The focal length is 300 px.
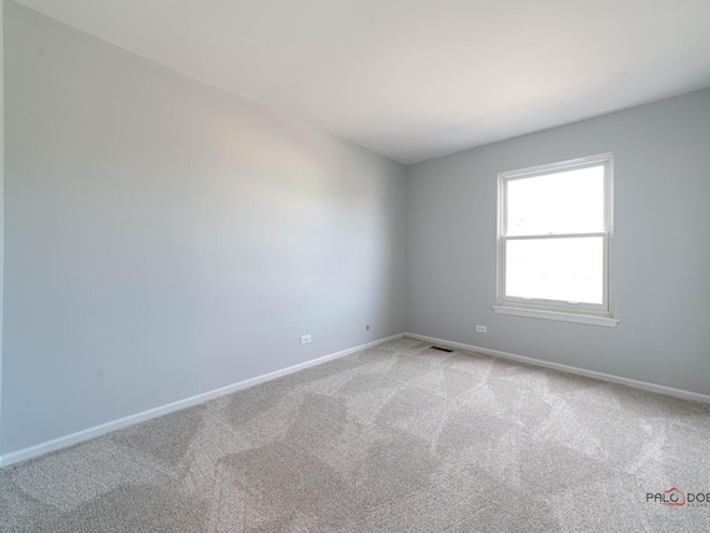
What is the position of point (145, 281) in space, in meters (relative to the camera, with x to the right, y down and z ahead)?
(-1.58, 0.11, 2.36)

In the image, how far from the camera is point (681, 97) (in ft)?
8.46

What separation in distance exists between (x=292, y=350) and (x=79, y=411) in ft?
5.55

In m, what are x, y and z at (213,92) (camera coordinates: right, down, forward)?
(-1.23, -1.53, 2.71)

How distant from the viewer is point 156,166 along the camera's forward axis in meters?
2.40

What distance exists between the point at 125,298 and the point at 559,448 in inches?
125

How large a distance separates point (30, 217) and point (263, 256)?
1.58 meters

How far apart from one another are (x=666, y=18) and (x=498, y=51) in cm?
96

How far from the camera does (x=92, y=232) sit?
7.03ft

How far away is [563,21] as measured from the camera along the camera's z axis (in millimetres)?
1845

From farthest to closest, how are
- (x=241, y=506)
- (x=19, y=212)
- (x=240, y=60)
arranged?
1. (x=240, y=60)
2. (x=19, y=212)
3. (x=241, y=506)

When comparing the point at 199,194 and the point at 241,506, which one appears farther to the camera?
the point at 199,194

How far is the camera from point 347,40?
2.09 metres

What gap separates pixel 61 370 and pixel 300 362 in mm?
1914

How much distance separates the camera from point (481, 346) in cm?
394

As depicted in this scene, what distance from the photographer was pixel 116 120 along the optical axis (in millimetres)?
2236

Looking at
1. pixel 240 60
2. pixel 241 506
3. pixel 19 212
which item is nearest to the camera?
pixel 241 506

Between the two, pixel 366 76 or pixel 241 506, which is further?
pixel 366 76

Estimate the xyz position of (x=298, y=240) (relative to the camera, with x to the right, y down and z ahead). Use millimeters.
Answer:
(-610, -290, 3369)

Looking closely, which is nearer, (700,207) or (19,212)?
(19,212)

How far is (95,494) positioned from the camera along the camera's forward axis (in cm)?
162

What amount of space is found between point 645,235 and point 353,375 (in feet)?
10.4

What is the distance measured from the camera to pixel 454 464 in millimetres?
1783
